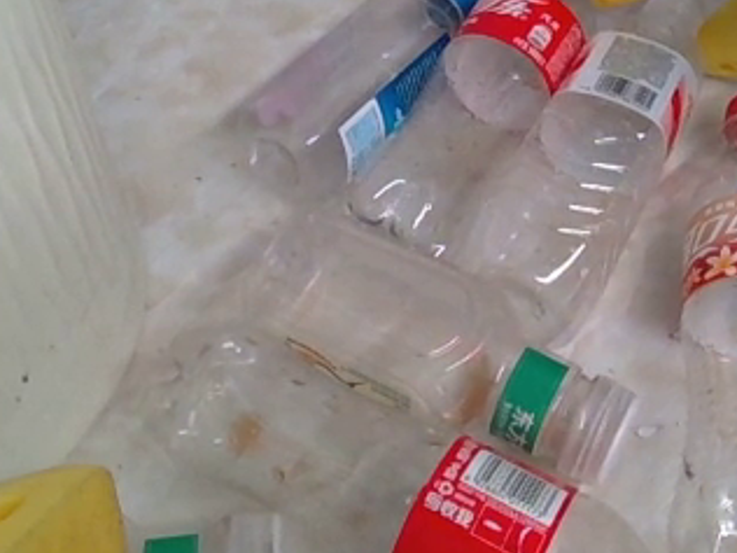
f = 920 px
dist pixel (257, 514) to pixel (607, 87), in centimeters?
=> 24.2 centimeters
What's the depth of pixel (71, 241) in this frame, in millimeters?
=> 346 millimeters
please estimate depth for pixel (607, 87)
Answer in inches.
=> 16.4 inches
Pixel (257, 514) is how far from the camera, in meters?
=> 0.382 meters
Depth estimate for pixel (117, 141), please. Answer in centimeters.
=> 50.6 centimeters
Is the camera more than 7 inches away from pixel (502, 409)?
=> yes
